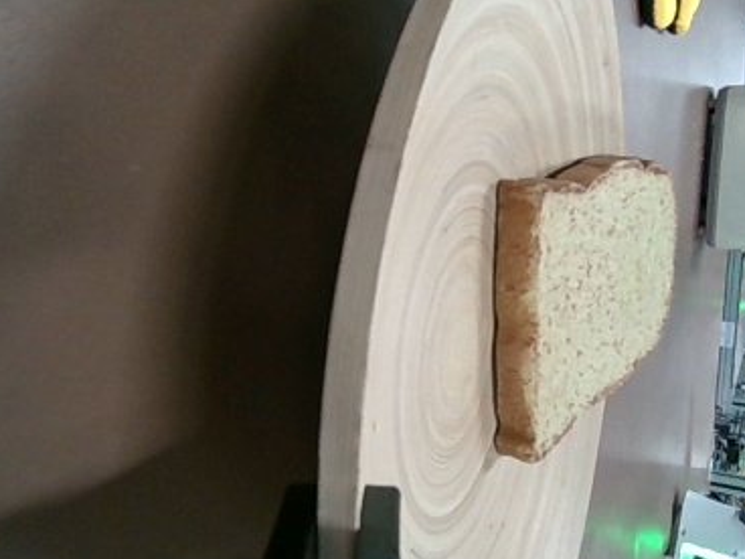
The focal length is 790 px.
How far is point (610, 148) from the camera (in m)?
0.37
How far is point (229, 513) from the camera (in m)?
0.20
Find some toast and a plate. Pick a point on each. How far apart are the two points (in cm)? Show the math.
Toast: at (586, 298), depth ≈ 32.8 cm
Plate: at (444, 177), depth ≈ 24.0 cm
Difference in the image plane ≈ 7.7 cm
Depth difference = 32.8 - 24.0 = 8.8 cm
Straight-line distance = √(difference in the image plane² + depth difference²) = √(7.7² + 8.8²) = 11.7 cm
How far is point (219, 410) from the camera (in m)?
0.20
